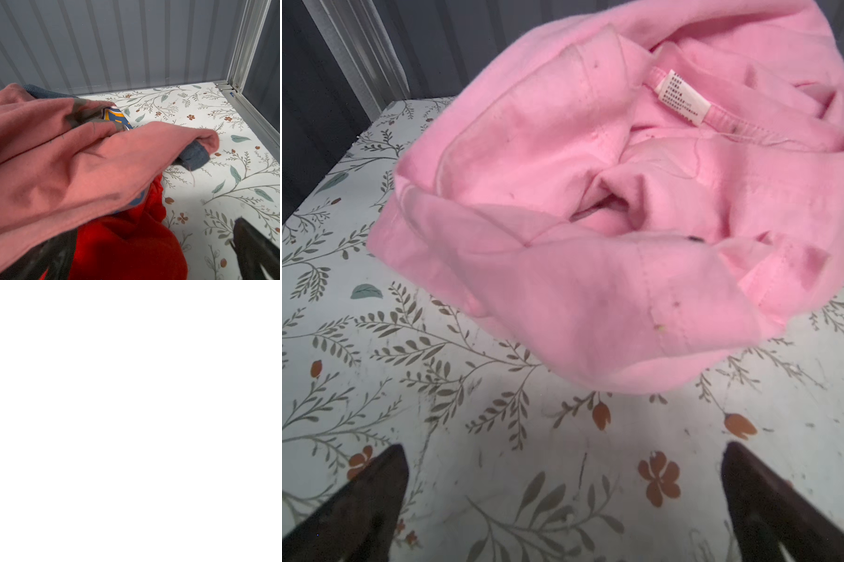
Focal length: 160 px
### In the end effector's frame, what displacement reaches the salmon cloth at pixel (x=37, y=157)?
Travel 84 mm left, 24 mm up and 34 mm forward.

